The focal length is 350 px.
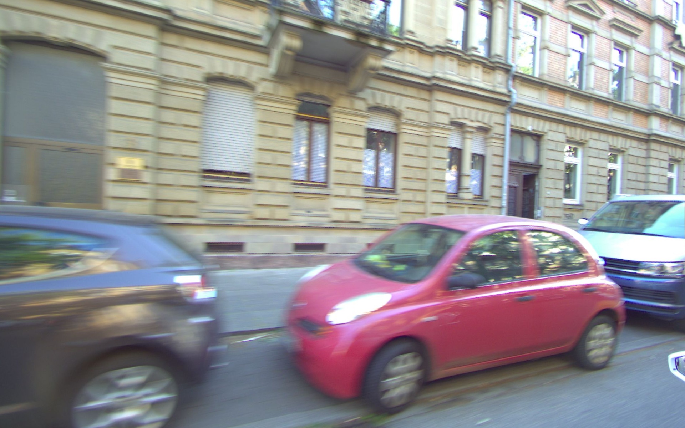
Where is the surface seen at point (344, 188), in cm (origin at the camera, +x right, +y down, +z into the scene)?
(-2, -66, 854)

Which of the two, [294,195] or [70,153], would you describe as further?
[294,195]

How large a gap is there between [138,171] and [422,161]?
21.9 feet

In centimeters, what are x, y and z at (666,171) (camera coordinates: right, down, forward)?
(1366, -183, 1492)

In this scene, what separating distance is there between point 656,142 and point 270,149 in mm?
15560

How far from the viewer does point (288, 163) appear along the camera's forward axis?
8.03 metres

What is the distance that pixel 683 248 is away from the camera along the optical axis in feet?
15.6

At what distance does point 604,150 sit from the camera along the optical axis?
1299 centimetres

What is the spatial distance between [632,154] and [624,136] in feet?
2.58

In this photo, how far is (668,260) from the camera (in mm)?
4738

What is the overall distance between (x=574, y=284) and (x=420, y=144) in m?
6.54

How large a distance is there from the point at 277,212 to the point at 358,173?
7.37ft

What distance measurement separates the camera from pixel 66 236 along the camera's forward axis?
2.15 m

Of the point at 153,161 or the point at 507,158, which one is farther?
the point at 507,158

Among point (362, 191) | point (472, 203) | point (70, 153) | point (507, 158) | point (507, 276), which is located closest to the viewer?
point (507, 276)

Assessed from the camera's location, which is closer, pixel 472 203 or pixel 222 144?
pixel 222 144

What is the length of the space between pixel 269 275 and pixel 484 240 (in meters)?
4.89

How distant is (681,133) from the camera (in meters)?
14.9

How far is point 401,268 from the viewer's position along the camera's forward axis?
11.6 feet

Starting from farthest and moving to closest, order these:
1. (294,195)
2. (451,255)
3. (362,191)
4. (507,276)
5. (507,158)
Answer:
(507,158) > (362,191) > (294,195) > (507,276) > (451,255)

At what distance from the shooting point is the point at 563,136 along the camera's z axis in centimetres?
1202

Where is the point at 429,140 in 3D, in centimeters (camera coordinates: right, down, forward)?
(228, -197, 949)

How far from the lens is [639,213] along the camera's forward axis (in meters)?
6.42
